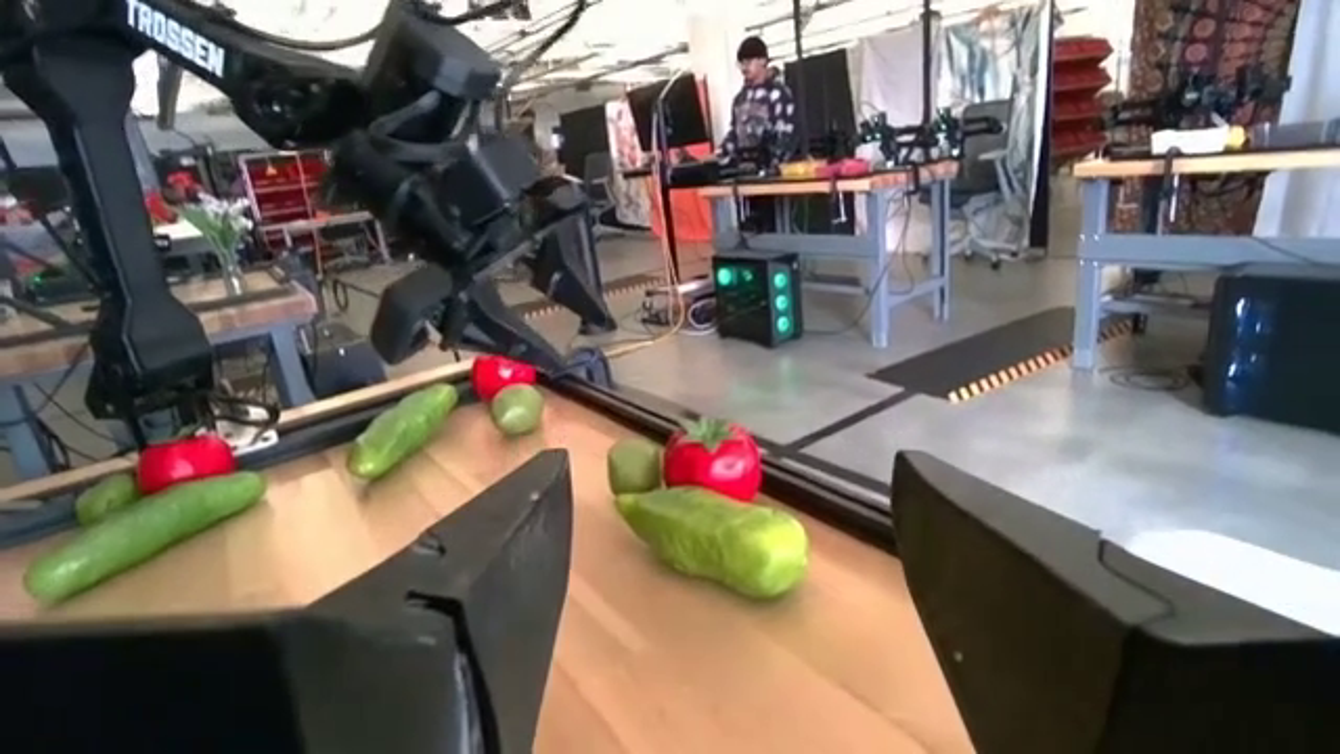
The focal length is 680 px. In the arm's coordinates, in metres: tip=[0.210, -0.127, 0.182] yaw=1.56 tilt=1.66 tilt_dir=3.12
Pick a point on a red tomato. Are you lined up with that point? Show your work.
Red tomato: at (715, 461)
Where the gripper would land if lowered vertically: below the image
Gap right in the image: about 0.007 m
Gap up in the image: about 0.309 m
Image right, in the arm's axes = (cos(yaw), sin(yaw)) = (cos(1.56), sin(1.56)) = (0.011, 1.000)
Image up, in the arm's axes = (-sin(yaw), cos(yaw)) = (-1.000, 0.011)
Move = gap right * image right + gap up * image up = 0.007 * (0.011, 1.000) + 0.309 * (-1.000, 0.011) = (-0.309, 0.010) m
Target = tip + move = (0.210, -0.127) + (-0.309, 0.010) = (-0.099, -0.117) m
Distance to move = sqrt((-0.309)^2 + 0.010^2) = 0.309 m
Lined up (within 0.02 m)? 0.309 >= 0.02, so no
